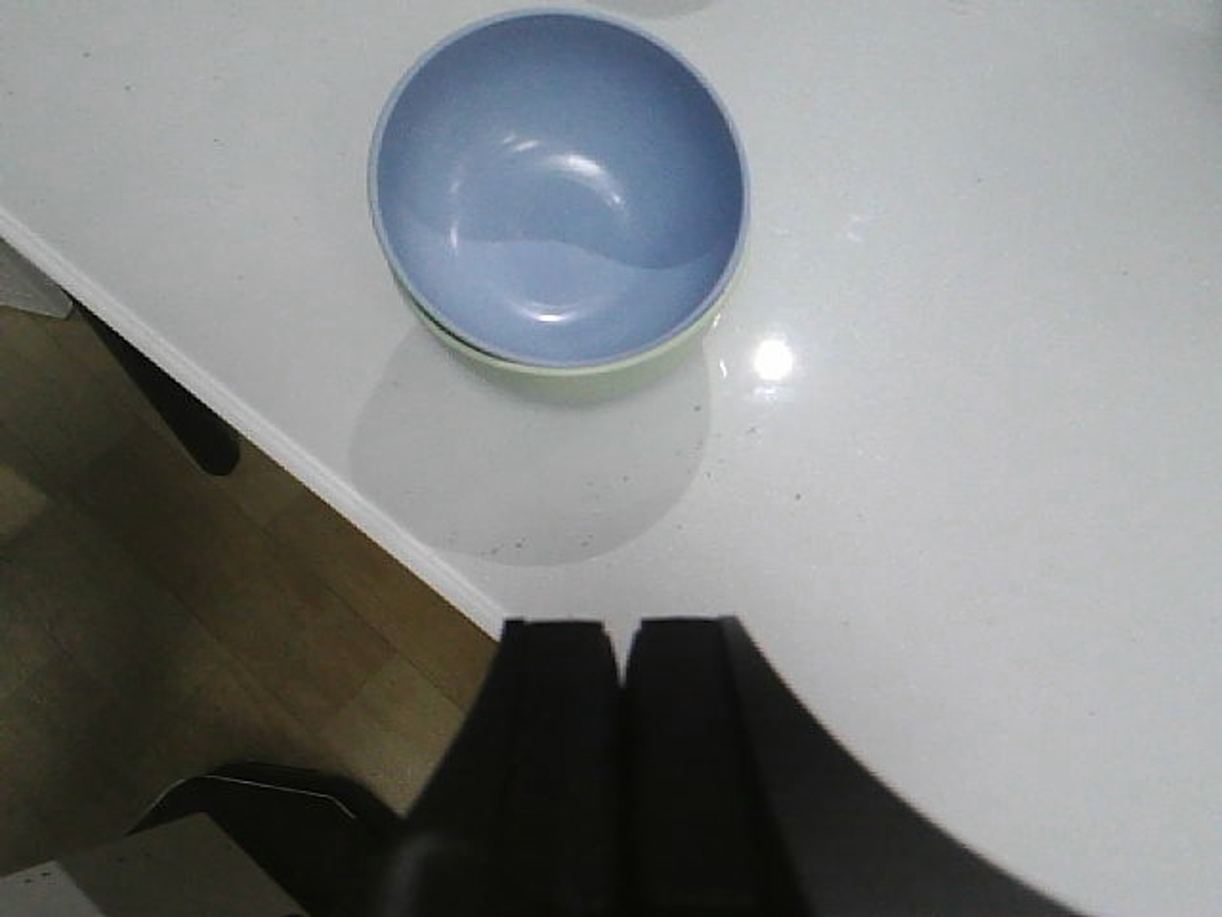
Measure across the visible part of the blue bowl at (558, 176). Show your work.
Physical size ≈ 13.2 cm
Opposite edges: (369, 190), (745, 190)
Apparent size = 745 - 369 = 376 px
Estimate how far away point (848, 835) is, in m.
0.075
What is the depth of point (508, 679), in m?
0.098
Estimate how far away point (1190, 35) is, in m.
0.470
